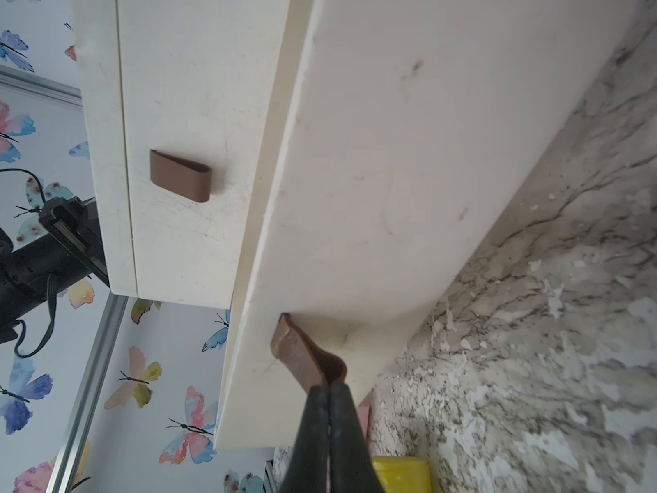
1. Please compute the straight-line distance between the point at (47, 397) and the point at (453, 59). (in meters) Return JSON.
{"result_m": 0.830}
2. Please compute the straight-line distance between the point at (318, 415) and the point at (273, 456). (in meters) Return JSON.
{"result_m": 0.716}
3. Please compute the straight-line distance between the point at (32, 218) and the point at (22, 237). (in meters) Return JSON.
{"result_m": 0.043}
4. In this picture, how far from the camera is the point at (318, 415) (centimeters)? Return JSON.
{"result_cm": 7.7}
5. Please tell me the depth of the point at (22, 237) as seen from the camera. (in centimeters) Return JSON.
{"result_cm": 59.4}
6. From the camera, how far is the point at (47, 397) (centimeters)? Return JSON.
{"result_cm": 54.1}
